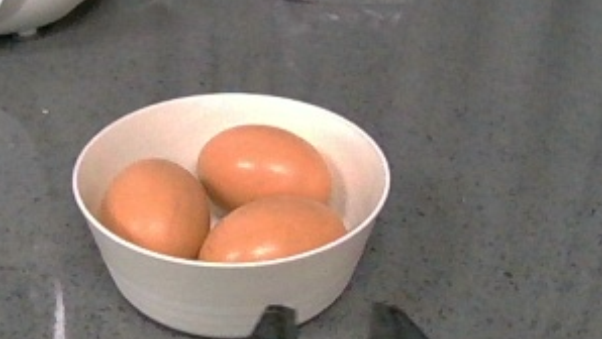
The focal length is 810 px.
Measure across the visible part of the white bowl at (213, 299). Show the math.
Physical size ≈ 11.0 cm
Edges: (100, 246), (388, 172)
Apparent size = √((388 - 100)² + (246 - 172)²) = 297 px
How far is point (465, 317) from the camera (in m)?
0.300
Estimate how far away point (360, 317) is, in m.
0.300
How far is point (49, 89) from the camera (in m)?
0.460
